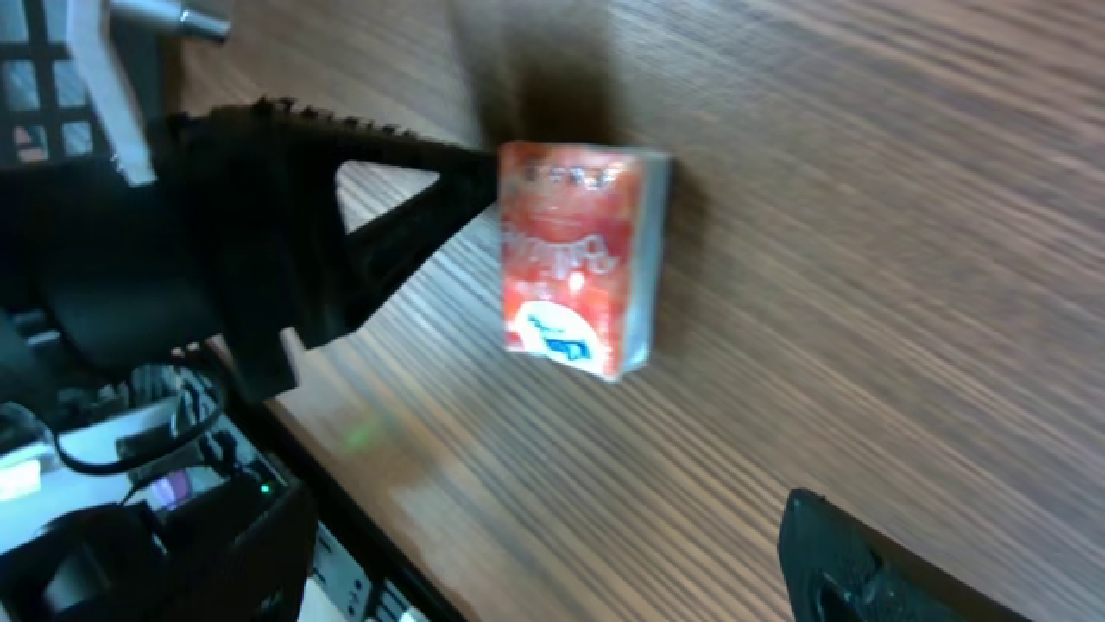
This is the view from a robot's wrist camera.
Edge to edge, how wide is the red snack packet at pixel column 580, row 192?
1. 5cm
2. 3cm
3. 7cm
4. 4cm

1

What is the depth value of the red snack packet at pixel column 580, row 192?
1. 8cm
2. 17cm

2

